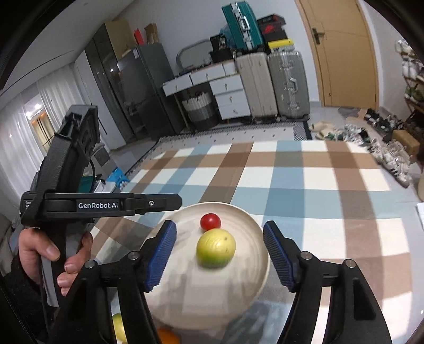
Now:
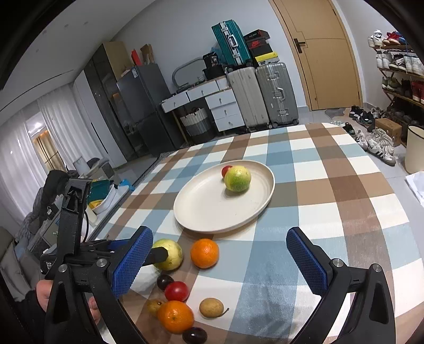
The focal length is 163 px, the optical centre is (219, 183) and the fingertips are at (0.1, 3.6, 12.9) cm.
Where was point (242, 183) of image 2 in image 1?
[220, 262]
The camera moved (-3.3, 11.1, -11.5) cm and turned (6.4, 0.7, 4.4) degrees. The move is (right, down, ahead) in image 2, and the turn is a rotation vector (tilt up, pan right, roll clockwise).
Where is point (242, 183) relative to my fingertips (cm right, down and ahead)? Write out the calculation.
Same point in image 1: (220, 262)
Lens distortion: small
Without the rotation = (220, 262) rotated by (-6.4, -0.7, -4.4) degrees = (225, 286)
Disparity in y = 286 - 183 = 103 px
Pixels from centre = 286 - 183 = 103 px
Depth = (focal length · move down - pixels from centre · move ahead) / disparity = (163 · 11.1 - 103 · (-11.5)) / 103 = (1809.3 - (-1184.5)) / 103 = 2993.8 / 103 = 29.1 cm
Right of the camera = (x - centre x) · depth / focal length = (242 - 219) · 29.1 / 163 = 4.1 cm
Down from the camera = (y - centre y) · depth / focal length = (183 - 183) · 29.1 / 163 = 0.0 cm
From the fingertips = (right, down, depth) - fingertips = (4.1, 0.0, 29.1) - (0.1, 3.6, 12.9) = (4.0, -3.6, 16.2) cm
Between the fingers? no
